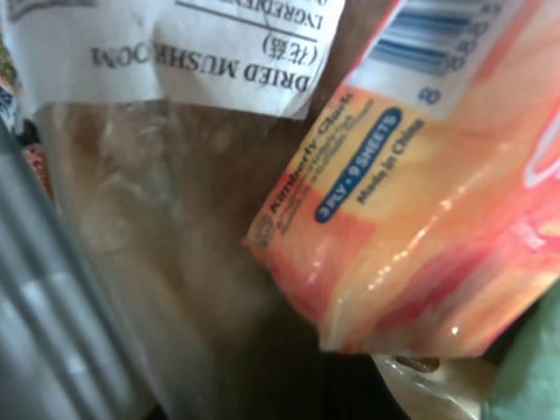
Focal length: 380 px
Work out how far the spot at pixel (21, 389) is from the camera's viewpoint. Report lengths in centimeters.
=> 11.9
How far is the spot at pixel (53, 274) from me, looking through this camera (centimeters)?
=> 11.3
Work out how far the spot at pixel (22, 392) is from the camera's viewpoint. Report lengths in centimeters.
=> 12.0
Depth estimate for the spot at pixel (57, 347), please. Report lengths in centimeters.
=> 12.0
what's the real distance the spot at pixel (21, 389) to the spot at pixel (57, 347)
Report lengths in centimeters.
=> 1.9
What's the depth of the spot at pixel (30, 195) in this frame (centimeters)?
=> 10.6
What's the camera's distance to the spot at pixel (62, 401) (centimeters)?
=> 12.5
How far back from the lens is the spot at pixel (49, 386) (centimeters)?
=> 12.2
